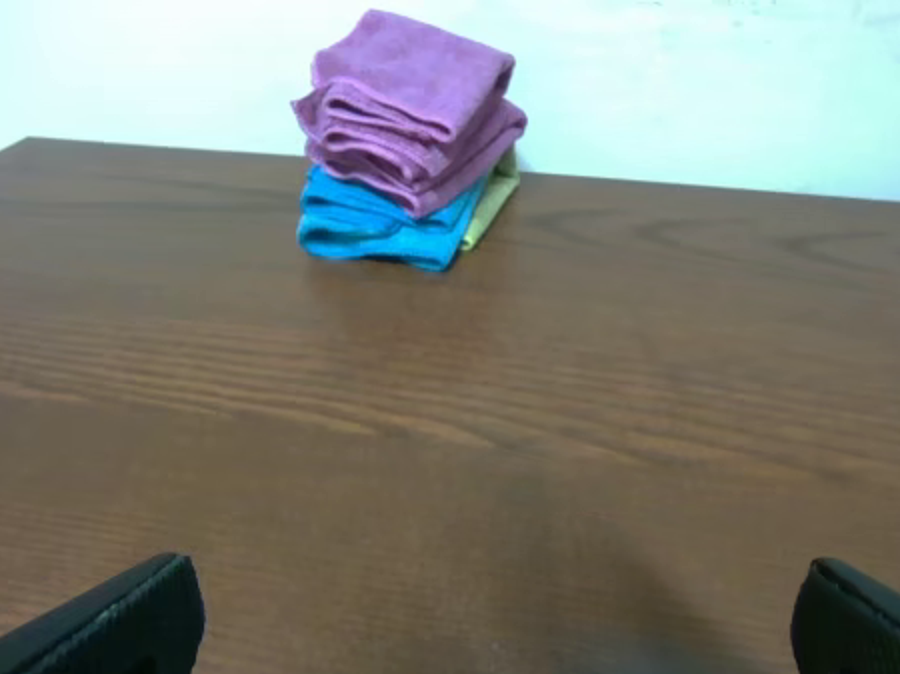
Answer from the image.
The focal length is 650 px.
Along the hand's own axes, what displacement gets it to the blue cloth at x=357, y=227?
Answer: Left: 0.095 m; down: 0.043 m; forward: 0.376 m.
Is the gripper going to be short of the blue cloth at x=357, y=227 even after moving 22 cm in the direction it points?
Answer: Yes.
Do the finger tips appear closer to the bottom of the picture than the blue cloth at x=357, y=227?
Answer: Yes.
